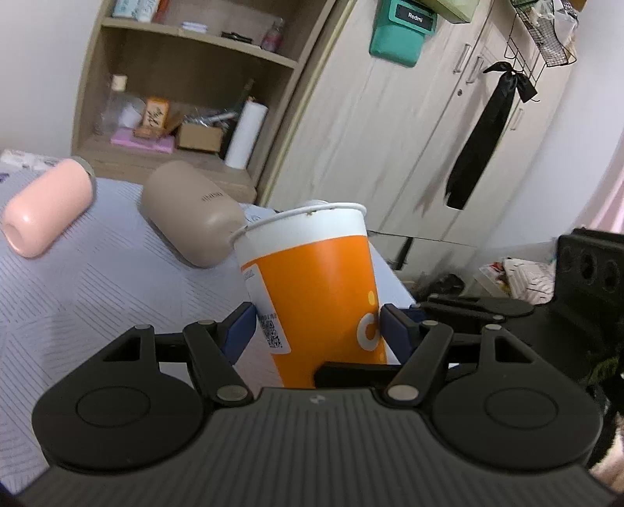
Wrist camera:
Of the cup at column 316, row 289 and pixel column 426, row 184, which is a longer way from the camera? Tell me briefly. Pixel column 426, row 184, by depth.
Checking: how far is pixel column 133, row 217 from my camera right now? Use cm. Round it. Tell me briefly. Approximately 29 centimetres.
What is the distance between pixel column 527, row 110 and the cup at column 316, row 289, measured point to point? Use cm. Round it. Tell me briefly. Roughly 126 centimetres.
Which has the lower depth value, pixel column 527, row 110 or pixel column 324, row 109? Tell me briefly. Looks like pixel column 324, row 109.
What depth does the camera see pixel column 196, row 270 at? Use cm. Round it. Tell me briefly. 27 centimetres from the camera.
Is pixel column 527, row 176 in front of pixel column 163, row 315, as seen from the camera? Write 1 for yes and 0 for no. 0
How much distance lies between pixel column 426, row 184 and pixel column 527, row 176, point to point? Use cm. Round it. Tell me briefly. Looks like 74 centimetres.
